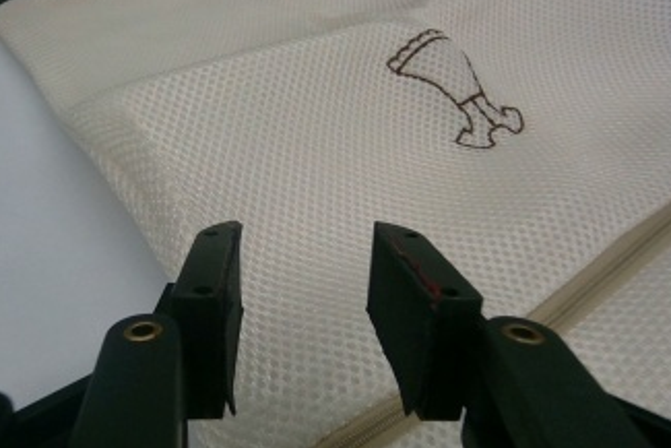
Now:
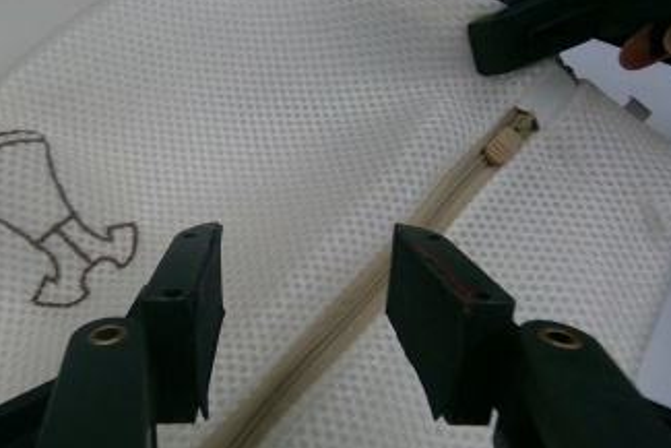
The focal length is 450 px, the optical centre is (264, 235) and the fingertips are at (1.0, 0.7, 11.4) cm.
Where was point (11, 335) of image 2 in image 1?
[441, 157]
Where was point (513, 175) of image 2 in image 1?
out of view
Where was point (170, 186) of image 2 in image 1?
[548, 85]
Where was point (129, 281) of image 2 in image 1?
[523, 143]
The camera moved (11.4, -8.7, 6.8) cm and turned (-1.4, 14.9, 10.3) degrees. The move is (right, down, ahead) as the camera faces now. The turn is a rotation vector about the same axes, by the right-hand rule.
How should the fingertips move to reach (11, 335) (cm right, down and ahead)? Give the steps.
Same point in image 1: (441, 157)
Lens distortion: small
With the camera's turn undone = (441, 157) rotated by (1.4, -14.9, -10.3) degrees = (301, 132)
Disparity in x = 301 - 11 = 290 px
Pixels from centre = 301 - 264 = 37 px
Depth = (focal length * move right - pixels from centre * move ahead) / disparity = (450 * 11.4 - 37 * 6.8) / 290 = (5130 - 251.6) / 290 = 4878.4 / 290 = 16.8 cm
Right of the camera = (x - centre x) * depth / focal length = (11 - 264) * 16.8 / 450 = -9.4 cm
Down from the camera = (y - centre y) * depth / focal length = (335 - 235) * 16.8 / 450 = 3.7 cm
Offset = (right, down, depth) - fingertips = (-9.4, 3.7, 16.8) - (1.0, 0.7, 11.4) = (-10.4, 3.0, 5.4) cm
Would closing now pinch that exact spot? no
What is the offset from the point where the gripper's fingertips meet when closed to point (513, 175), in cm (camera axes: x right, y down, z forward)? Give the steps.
Same point in image 1: out of view, so can't triangulate
Estimated depth: about 18.0 cm
Right of the camera = (x - centre x) * depth / focal length = (513 - 264) * 18.0 / 450 = 10.0 cm
Down from the camera = (y - centre y) * depth / focal length = (175 - 235) * 18.0 / 450 = -2.4 cm
Offset = (right, down, depth) - fingertips = (10.0, -2.4, 18.0) - (1.0, 0.7, 11.4) = (9.0, -3.1, 6.6) cm
Would closing now pinch that exact spot? no
